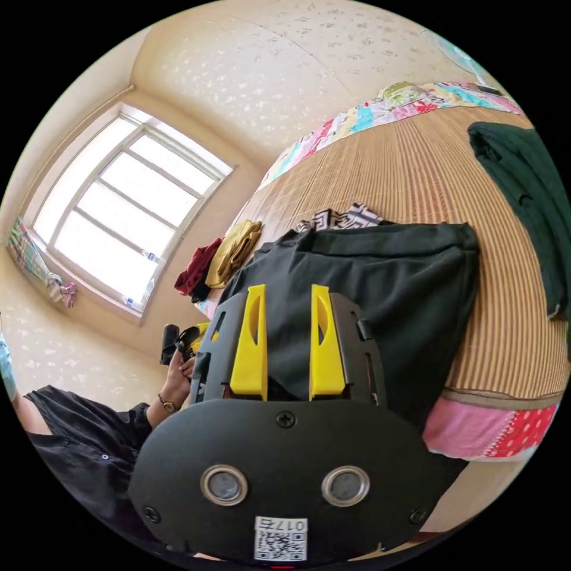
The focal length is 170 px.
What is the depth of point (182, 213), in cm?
165.1
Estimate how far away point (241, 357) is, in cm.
7.0
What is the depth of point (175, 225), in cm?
160.1
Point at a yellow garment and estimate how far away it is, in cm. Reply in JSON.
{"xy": [238, 242], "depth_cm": 69.6}
